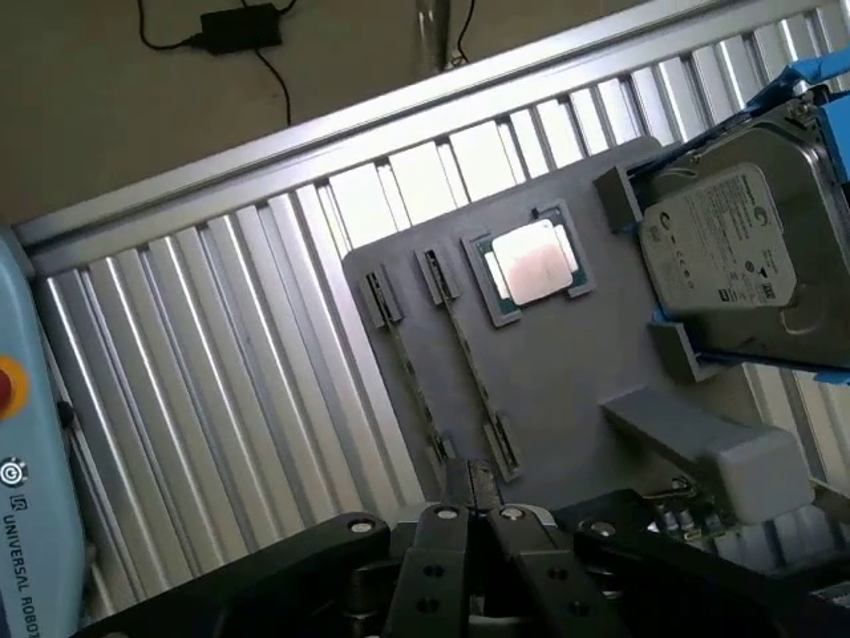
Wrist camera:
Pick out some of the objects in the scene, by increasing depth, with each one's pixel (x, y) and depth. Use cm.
1. silver computer processor: [744, 237]; 21.7 cm
2. silver computer processor: [529, 263]; 30.5 cm
3. gray plastic board: [550, 370]; 32.0 cm
4. black power adapter: [251, 27]; 114.7 cm

